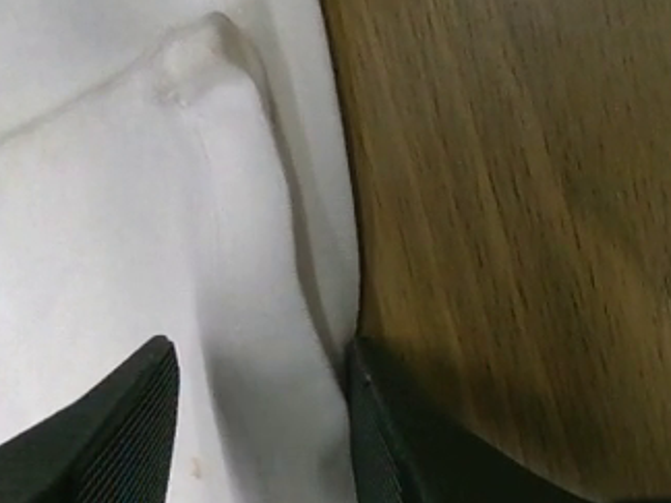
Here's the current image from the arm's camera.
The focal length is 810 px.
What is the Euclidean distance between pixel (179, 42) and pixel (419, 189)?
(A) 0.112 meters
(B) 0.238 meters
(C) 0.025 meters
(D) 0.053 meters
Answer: D
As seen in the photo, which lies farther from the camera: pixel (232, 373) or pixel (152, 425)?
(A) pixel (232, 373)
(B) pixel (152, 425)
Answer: A
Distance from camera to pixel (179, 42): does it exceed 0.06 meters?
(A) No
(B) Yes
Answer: B
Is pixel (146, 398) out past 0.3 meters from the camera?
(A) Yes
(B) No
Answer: B
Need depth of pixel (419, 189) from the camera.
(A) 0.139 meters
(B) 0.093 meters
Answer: A
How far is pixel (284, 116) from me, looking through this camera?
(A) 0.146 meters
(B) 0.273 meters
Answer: A
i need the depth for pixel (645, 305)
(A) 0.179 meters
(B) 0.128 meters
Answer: B
